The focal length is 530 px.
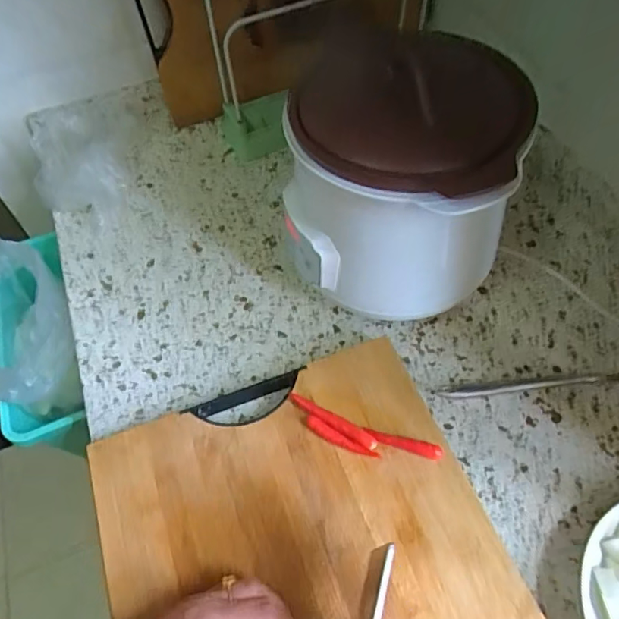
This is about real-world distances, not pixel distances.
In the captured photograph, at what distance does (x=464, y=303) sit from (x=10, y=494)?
1.26 meters

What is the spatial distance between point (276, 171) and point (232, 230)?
4.30 inches

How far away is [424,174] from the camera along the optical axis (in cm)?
37.7

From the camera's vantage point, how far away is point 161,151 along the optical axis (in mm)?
723

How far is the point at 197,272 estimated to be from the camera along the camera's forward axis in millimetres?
601

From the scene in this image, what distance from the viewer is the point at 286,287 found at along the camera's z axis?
57.7 centimetres

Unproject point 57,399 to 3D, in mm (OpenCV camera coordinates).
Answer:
(-289, 103, 604)

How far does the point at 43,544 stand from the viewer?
4.192ft

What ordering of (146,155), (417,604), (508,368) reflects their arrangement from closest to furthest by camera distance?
(417,604) < (508,368) < (146,155)

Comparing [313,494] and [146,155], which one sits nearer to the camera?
[313,494]

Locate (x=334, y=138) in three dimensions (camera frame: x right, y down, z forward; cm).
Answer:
(2.0, -13.2, 40.6)

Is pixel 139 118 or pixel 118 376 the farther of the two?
pixel 139 118

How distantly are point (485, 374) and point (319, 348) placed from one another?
16.4 cm

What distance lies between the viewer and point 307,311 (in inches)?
22.22

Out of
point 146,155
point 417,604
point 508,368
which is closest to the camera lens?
point 417,604

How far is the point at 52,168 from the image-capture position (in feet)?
2.25

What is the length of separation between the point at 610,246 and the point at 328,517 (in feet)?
1.40

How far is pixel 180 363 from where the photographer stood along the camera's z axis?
536 mm

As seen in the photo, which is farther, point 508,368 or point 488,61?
point 508,368

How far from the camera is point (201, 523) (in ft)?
1.40

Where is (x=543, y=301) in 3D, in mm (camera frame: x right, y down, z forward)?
(245, -8, 552)

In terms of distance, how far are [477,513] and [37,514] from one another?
1.24 meters

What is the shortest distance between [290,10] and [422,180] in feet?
1.13
